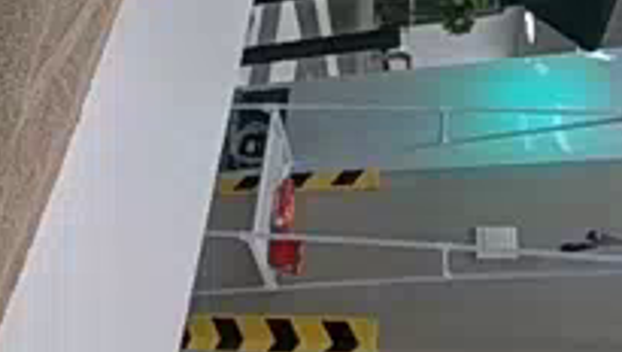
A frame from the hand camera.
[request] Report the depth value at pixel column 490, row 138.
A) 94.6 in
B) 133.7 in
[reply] A
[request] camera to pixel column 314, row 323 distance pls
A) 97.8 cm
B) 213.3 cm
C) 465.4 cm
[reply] B
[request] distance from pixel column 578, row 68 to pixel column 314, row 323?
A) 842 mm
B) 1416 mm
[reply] B
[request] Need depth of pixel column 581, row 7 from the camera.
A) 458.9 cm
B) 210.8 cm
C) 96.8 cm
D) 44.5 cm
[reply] B
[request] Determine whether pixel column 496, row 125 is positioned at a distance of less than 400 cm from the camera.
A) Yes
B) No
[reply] A
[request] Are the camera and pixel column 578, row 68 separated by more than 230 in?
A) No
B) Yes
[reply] A
